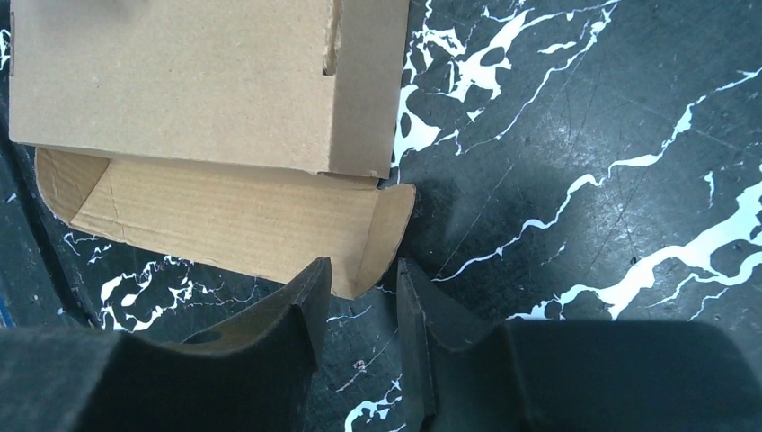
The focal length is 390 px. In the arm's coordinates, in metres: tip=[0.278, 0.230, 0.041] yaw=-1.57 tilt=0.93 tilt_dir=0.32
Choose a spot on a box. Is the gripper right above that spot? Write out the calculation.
Box: pixel (205, 110)
Where the gripper would land: (368, 264)
Gap right in the picture ~ -0.048 m
Gap up in the picture ~ 0.058 m
Picture right, in the arm's axes = (cos(yaw), sin(yaw)) = (cos(-1.57), sin(-1.57)) = (0.001, -1.000)
Picture up, in the arm's axes = (-sin(yaw), cos(yaw)) = (1.000, 0.001)
Move = gap right * picture right + gap up * picture up = -0.048 * (0.001, -1.000) + 0.058 * (1.000, 0.001) = (0.058, 0.048) m
Goal = tip + move = (0.278, 0.230) + (0.058, 0.048) = (0.336, 0.278) m
Length of the move = sqrt(0.058**2 + 0.048**2) = 0.075 m
Lined up (within 0.02 m)? 0.075 >= 0.02, so no
